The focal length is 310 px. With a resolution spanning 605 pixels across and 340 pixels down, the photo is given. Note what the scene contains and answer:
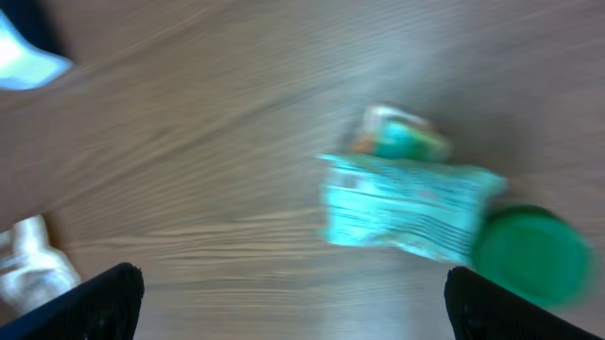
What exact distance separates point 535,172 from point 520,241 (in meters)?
0.094

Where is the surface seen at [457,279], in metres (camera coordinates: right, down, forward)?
(0.046, 0.032, 0.088)

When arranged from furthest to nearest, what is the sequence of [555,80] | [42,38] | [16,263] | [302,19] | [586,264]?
1. [16,263]
2. [42,38]
3. [302,19]
4. [555,80]
5. [586,264]

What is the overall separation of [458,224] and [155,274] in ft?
1.228

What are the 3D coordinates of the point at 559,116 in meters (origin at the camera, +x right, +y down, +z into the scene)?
(0.205, -0.041, 0.240)

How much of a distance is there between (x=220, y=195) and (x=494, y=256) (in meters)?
0.267

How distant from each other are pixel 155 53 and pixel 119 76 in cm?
6.0

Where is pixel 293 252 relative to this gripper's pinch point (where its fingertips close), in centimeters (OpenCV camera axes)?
(-0.7, 5.7, 24.2)

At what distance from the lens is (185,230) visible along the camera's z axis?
37.6 cm

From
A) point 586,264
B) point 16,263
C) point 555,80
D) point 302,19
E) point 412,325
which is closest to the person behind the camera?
point 586,264

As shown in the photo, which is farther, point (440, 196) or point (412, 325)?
point (412, 325)

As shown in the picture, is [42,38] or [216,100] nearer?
[216,100]

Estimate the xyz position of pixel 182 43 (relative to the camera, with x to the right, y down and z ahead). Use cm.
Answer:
(-12.6, -13.4, 32.8)

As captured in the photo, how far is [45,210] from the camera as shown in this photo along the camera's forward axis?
0.449 meters

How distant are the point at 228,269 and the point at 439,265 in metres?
0.234

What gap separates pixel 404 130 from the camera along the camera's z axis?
9.87 inches

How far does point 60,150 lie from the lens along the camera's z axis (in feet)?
1.363

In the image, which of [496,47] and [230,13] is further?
[230,13]

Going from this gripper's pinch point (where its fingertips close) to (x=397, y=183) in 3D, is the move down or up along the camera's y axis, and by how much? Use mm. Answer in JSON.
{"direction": "up", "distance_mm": 24}

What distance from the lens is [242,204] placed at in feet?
1.129

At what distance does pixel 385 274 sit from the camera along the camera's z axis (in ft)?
1.013

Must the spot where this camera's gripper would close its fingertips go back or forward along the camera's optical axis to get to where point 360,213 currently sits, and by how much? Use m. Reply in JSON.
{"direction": "forward", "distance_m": 0.147}

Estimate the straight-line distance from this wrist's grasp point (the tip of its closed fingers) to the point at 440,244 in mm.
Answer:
166

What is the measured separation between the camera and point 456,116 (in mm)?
262

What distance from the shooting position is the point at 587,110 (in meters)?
0.233

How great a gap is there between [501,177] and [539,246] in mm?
86

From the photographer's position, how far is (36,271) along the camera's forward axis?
0.434 m
